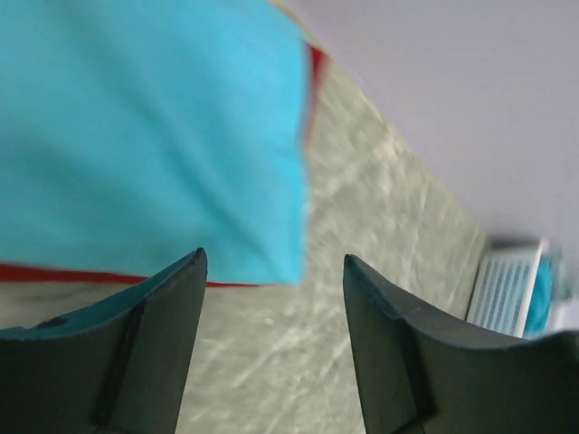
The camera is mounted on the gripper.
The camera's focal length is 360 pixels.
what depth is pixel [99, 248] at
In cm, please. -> It's roughly 19.2 cm from the lens.
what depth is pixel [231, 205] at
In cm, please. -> It's about 22.4 cm away.
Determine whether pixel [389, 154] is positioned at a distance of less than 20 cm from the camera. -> no
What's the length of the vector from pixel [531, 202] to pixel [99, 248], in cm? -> Estimated: 57.8 cm.
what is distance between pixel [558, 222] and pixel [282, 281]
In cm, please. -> Roughly 53.4 cm in a straight line.
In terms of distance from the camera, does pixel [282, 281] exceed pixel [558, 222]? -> no
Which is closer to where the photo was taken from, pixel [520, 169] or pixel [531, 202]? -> The nearer one is pixel [520, 169].
